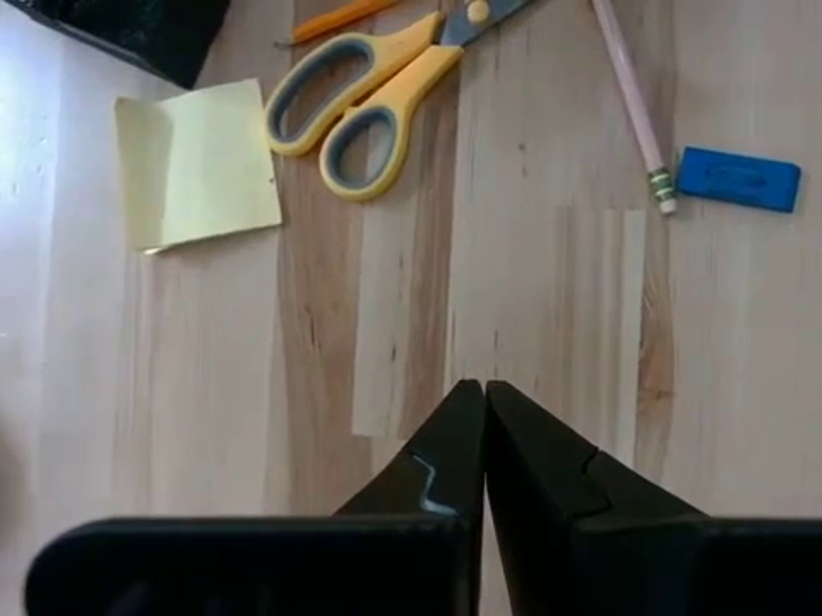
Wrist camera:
the blue block seen at (x=721, y=177) length: 1.9 inches
3D distance between the blue block seen at (x=721, y=177) and the orange-handled scissors seen at (x=410, y=62): 6.0 inches
the blue block seen at (x=721, y=177) grip opening: 0.8 inches
